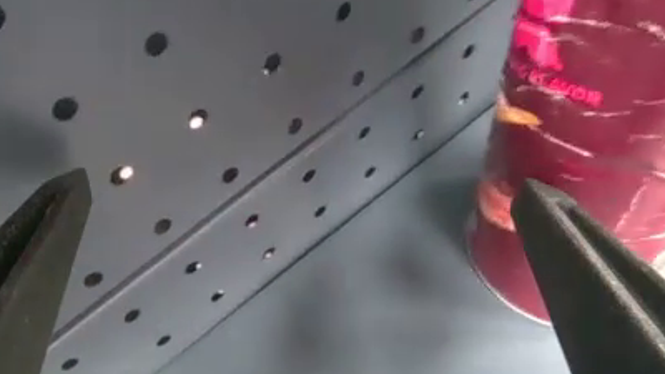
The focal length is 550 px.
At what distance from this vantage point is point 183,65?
130 mm

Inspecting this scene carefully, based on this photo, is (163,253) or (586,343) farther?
(163,253)

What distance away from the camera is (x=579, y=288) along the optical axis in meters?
0.106

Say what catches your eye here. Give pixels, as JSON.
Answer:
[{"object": "maroon can", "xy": [640, 102]}]

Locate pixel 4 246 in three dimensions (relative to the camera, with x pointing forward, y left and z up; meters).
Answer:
(0.090, 0.059, -0.011)

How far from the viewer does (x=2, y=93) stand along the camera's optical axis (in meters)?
0.104

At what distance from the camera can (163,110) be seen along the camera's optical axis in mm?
133

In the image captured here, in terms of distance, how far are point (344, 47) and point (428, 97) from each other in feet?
0.185

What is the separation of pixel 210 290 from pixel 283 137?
6.2 cm

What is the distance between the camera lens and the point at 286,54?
0.150m

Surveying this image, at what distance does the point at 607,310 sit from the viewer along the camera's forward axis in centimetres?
9.8

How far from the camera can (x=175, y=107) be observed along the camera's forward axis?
0.135m

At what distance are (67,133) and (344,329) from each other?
119 millimetres

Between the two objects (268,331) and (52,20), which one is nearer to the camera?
(52,20)

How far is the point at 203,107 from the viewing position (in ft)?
0.463

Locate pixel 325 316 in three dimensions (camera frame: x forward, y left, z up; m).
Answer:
(0.199, 0.003, -0.048)

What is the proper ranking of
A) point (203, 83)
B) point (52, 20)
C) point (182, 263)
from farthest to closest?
point (182, 263) > point (203, 83) > point (52, 20)

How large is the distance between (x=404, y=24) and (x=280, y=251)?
8.9 cm
